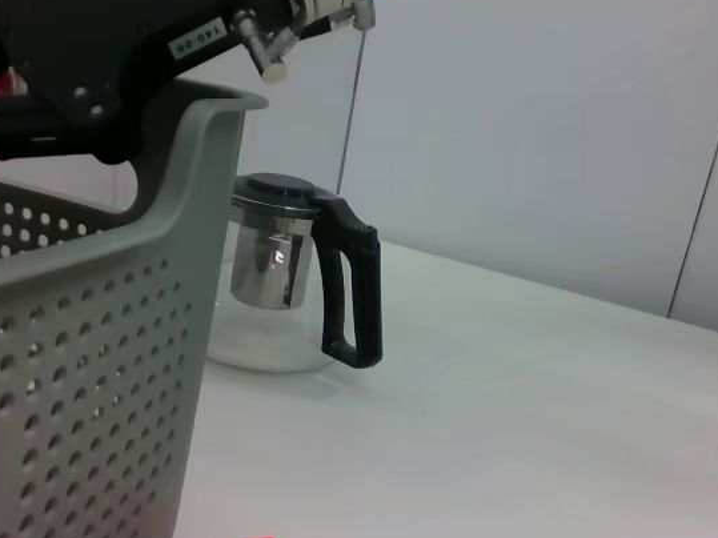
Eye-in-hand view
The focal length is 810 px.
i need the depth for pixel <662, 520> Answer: Estimated at 0.452 m.
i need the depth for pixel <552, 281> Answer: Estimated at 0.914 m.
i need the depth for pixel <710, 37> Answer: Estimated at 0.803 m.
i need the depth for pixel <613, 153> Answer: Estimated at 0.860 m.
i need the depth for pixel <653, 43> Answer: Estimated at 0.822 m.
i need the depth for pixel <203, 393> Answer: Estimated at 0.501 m.
